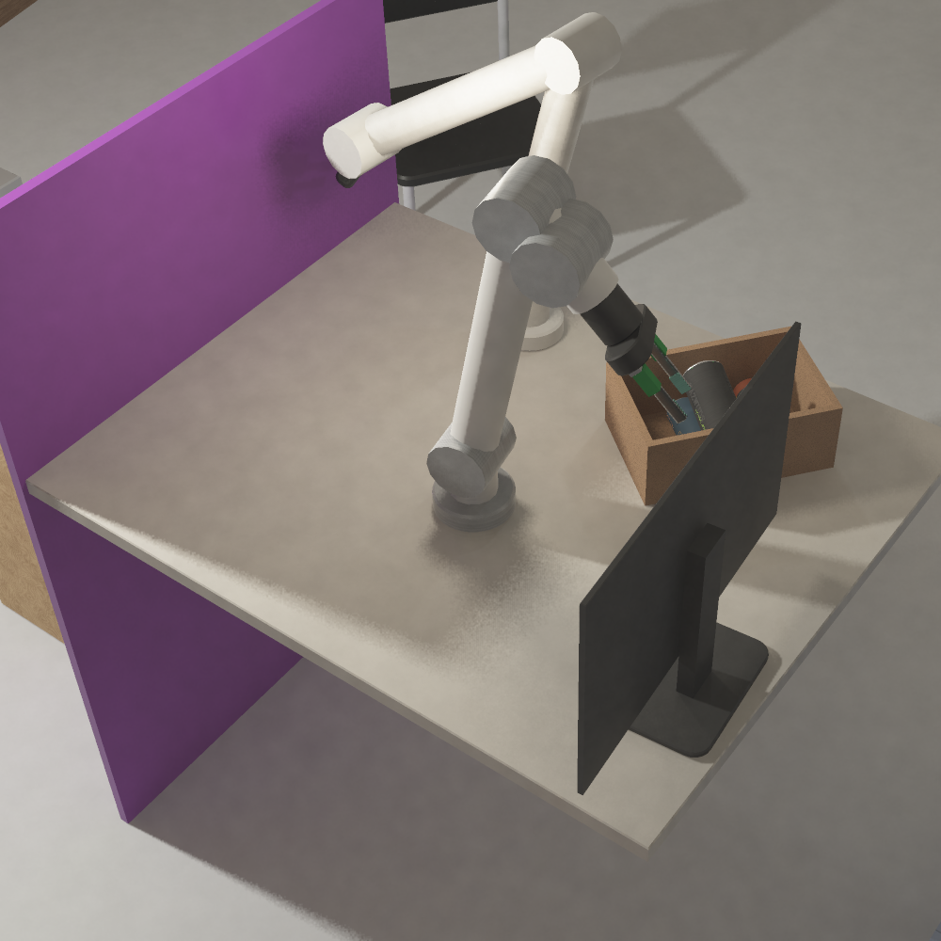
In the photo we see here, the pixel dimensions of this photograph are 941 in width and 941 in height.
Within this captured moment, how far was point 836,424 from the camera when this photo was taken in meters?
2.414

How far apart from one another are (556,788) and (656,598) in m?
0.302

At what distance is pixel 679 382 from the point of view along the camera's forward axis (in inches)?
84.22

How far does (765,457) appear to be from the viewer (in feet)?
7.035

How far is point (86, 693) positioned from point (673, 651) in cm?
123.2

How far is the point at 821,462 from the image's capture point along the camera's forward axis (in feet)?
8.079

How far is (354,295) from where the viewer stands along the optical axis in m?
2.830

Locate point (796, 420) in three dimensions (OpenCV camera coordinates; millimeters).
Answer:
(477, -74, 2387)

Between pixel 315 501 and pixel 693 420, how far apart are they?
0.585 m

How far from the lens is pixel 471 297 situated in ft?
9.232

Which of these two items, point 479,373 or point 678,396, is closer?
point 479,373

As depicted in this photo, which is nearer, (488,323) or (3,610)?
(488,323)

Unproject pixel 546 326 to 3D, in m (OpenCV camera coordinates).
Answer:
(0.125, -0.237, 2.692)

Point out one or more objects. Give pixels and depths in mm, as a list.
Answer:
- monitor (674, 588): 1994 mm

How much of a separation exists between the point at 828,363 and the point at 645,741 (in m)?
2.138

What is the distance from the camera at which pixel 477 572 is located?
7.699 ft

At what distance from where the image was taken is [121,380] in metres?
2.612

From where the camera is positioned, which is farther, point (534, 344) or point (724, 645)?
point (534, 344)
